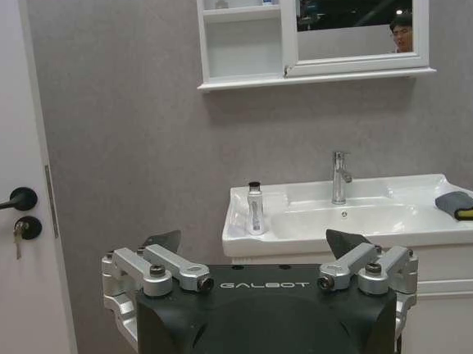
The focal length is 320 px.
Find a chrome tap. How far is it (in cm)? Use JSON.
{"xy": [340, 174], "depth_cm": 115.6}
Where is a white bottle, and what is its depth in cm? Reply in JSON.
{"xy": [255, 198], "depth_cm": 90.3}
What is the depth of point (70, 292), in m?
1.322
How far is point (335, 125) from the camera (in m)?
1.218
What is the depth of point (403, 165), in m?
1.235
